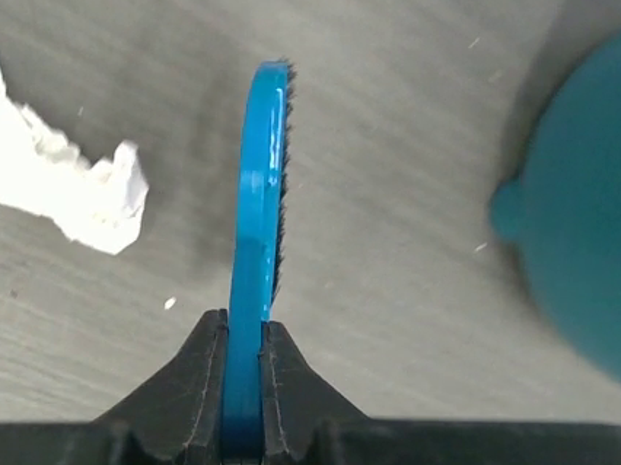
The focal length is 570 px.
[INFO] the thin blue brush @ (263, 193) distance from lens (metres): 0.143
[INFO] point (72, 161) z distance from camera (metres): 0.241
[INFO] camera depth of point (347, 233) (metres): 0.296
[INFO] point (459, 180) vs point (32, 139) nearer: point (32, 139)
[INFO] point (614, 166) camera range (metres): 0.248
